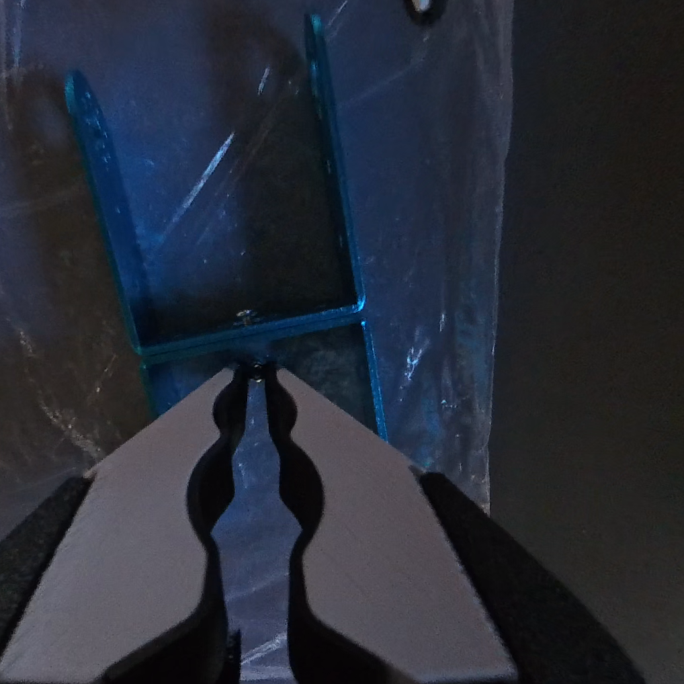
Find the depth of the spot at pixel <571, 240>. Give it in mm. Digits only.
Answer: 160
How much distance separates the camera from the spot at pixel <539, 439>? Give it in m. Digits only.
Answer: 0.167
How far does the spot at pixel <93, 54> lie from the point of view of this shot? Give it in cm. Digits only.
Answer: 13.8
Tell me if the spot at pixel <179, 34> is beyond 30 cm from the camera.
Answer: no
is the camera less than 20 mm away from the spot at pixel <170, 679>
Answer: no
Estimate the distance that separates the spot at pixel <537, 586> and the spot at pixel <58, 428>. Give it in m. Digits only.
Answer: 0.133
